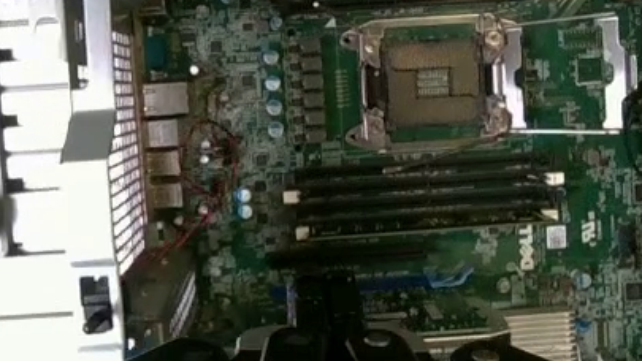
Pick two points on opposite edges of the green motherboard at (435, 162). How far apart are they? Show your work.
Physical size ~ 25.9 cm
Edge pixels: (180, 171), (625, 156)
Size in the image = sqrt((625 - 180)**2 + (171 - 156)**2) = 445 px
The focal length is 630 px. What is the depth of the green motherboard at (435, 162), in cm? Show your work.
Depth = focal length * physical size / size in the image = 630 * 25.9 / 445 = 36.7 cm
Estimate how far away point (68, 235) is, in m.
0.209
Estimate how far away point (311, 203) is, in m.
0.357
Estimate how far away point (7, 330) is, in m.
0.379
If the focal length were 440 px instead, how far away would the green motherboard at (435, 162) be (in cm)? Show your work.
Depth = focal length * physical size / size in the image = 440 * 25.9 / 445 = 25.6 cm
